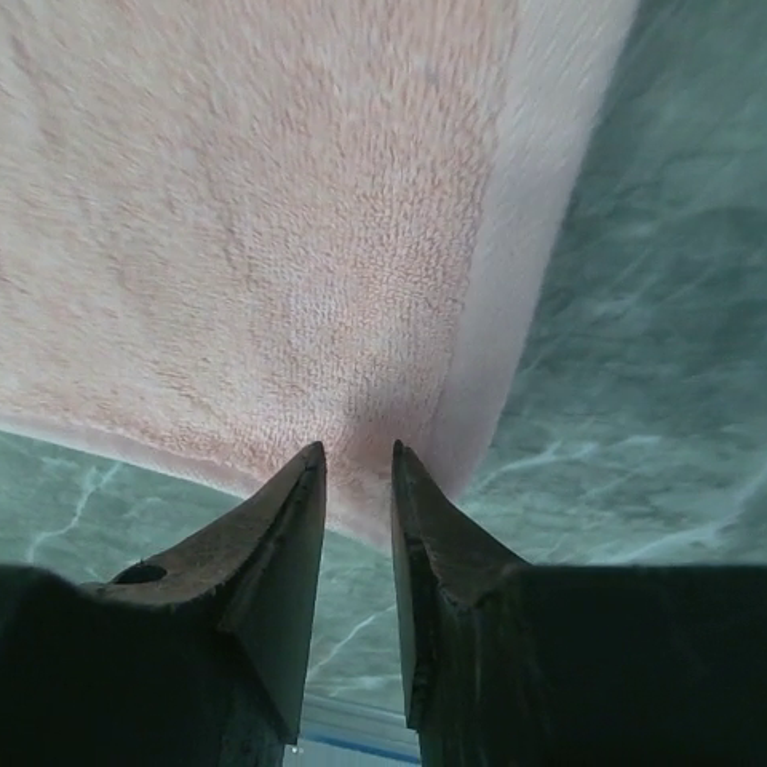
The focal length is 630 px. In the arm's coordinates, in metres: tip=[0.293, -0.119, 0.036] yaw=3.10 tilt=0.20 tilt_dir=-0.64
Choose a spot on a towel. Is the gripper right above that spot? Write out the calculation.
Towel: at (186, 238)
Going straight down, the gripper lands at: (372, 396)
Offset right in the image: about -0.041 m
Offset up in the image: about 0.043 m
Image right, in the arm's axes = (cos(yaw), sin(yaw)) = (cos(3.10), sin(3.10)) = (-0.999, 0.042)
Image up, in the arm's axes = (-sin(yaw), cos(yaw)) = (-0.042, -0.999)
Move = offset right * image right + offset up * image up = -0.041 * (-0.999, 0.042) + 0.043 * (-0.042, -0.999) = (0.039, -0.045) m
Target = tip + move = (0.293, -0.119) + (0.039, -0.045) = (0.332, -0.164) m
Distance to move = sqrt(0.039^2 + (-0.045)^2) = 0.060 m
Lined up (within 0.02 m)? 0.060 >= 0.02, so no
